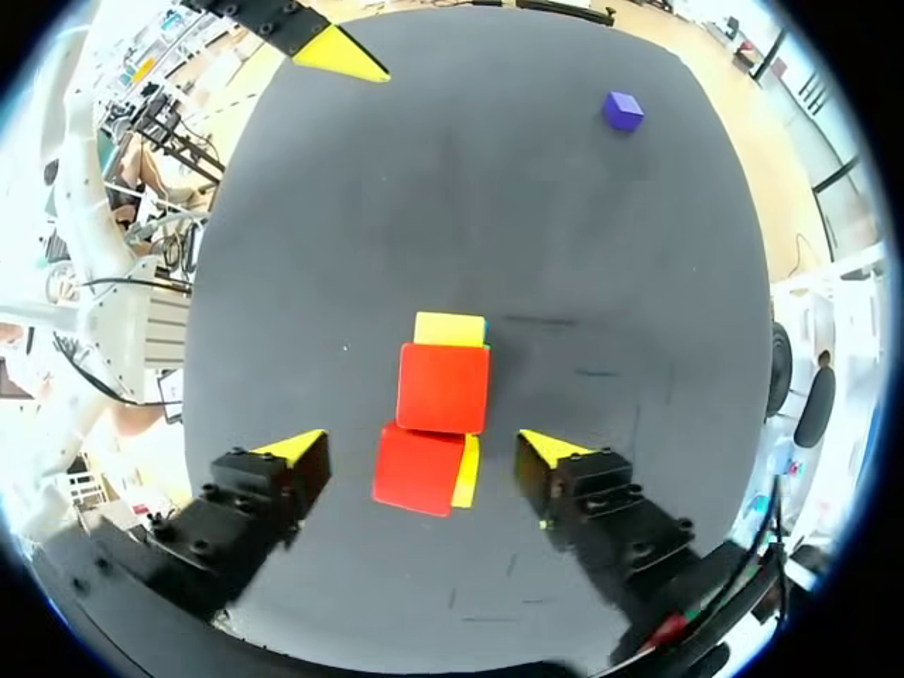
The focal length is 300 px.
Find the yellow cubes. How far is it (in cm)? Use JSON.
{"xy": [449, 329], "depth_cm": 13.0}
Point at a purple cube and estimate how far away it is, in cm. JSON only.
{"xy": [622, 109], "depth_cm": 18.0}
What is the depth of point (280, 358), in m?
0.238
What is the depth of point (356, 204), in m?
0.239
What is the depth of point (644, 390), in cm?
19.1
